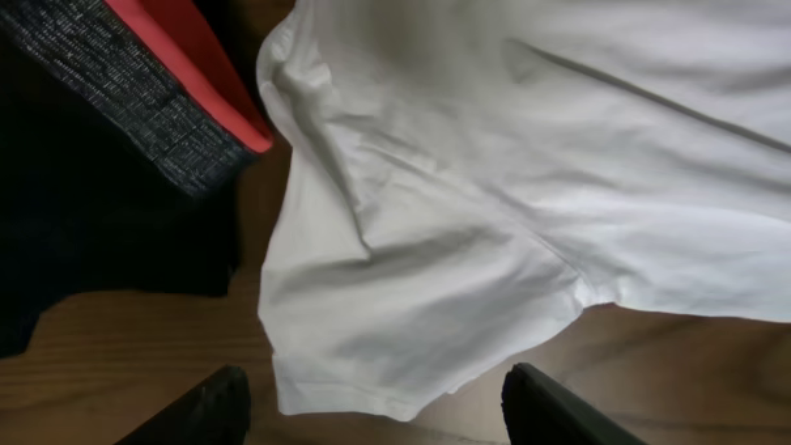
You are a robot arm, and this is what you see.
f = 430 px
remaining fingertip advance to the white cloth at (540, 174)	14.7 cm
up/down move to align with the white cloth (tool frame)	Up: 0.2 cm
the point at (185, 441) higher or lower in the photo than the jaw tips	Lower
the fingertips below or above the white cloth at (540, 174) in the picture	Below
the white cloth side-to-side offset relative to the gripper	Right: 8.7 cm
